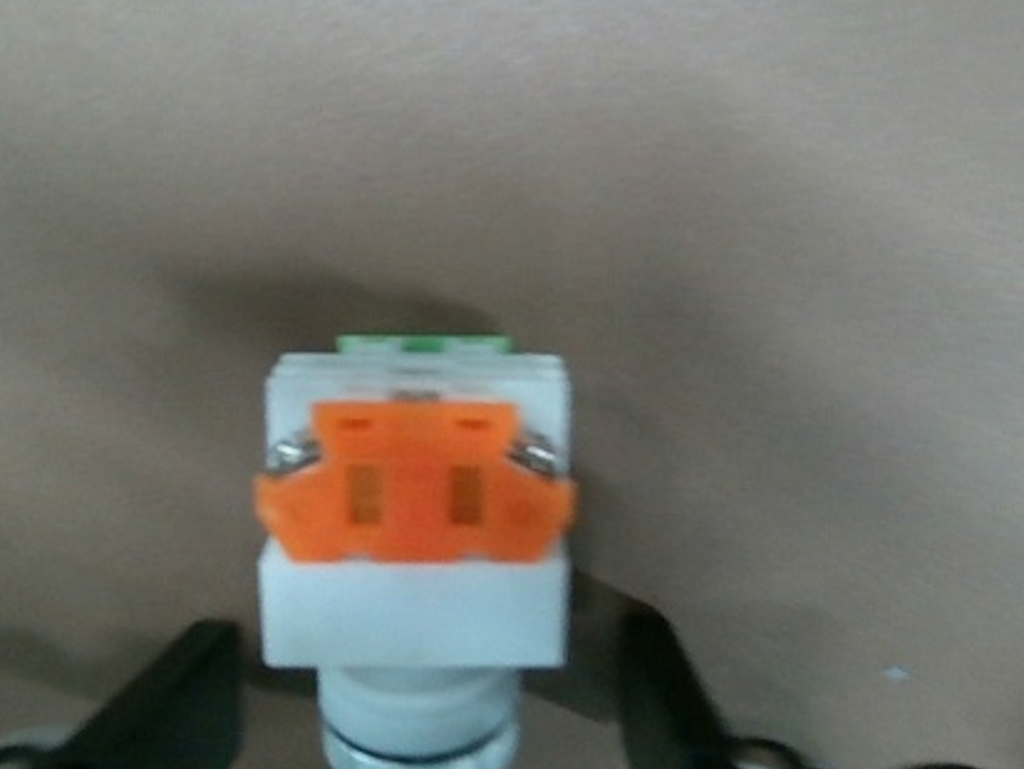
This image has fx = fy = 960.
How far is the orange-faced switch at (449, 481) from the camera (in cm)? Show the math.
Actual span ≈ 3.8 cm
Edges: (259, 481), (566, 481)
Span in pixels = 566 − 259 = 307 px
Depth = focal length × actual span ÷ span in pixels = 960 × 3.8 ÷ 307 = 11.9 cm
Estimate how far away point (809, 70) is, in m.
0.13
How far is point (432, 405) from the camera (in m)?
0.12
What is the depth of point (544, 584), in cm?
12.2
